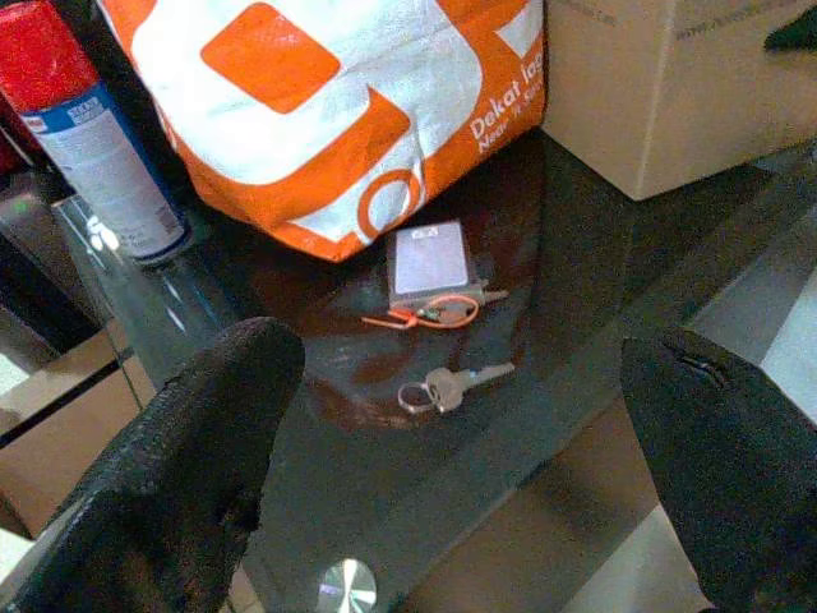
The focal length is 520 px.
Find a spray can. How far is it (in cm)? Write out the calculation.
Pixel: (52, 86)
Opposite edges: (50, 155), (118, 110)
Size in pixels = √((118 − 50)² + (155 − 110)²) = 82 px
Real size ≈ 6.0 cm
Distance from the camera = focal length × real size ÷ size in pixels = 520 × 6.0 ÷ 82 = 38.0 cm
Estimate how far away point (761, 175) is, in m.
0.41
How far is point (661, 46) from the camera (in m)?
0.33
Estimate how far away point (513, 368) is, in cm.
33.2
